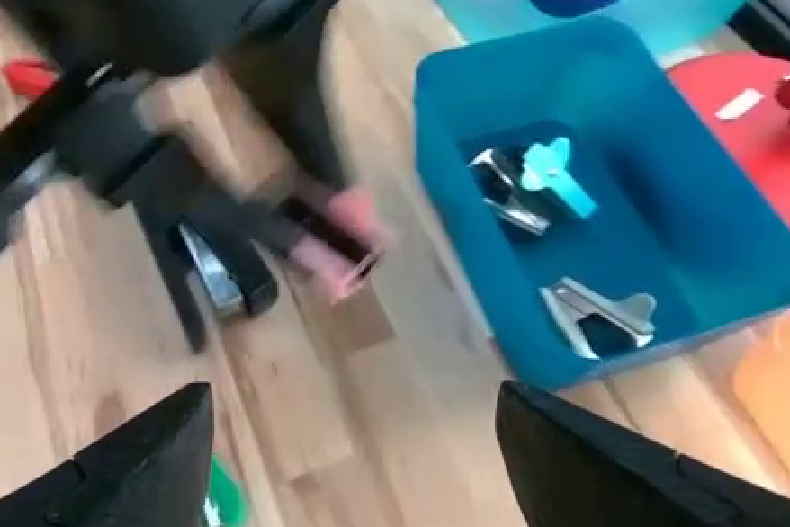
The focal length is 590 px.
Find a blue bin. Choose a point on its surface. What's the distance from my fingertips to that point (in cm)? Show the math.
Where the fingertips would meet: at (367, 405), depth ~ 10.9 cm
Blue bin: at (684, 240), depth ~ 31.4 cm
Forward = object depth - fingertip depth = 31.4 - 10.9 = 20.5 cm
Right of the fingertips ~ 19.2 cm
Down from the fingertips ~ -5.4 cm
Straight-line distance = sqrt(forward**2 + right**2 + down**2) = sqrt(20.5**2 + 19.2**2 + (-5.4)**2) = 28.6 cm
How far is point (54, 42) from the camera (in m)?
0.14
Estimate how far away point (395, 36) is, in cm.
41.7
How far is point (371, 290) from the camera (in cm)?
32.6
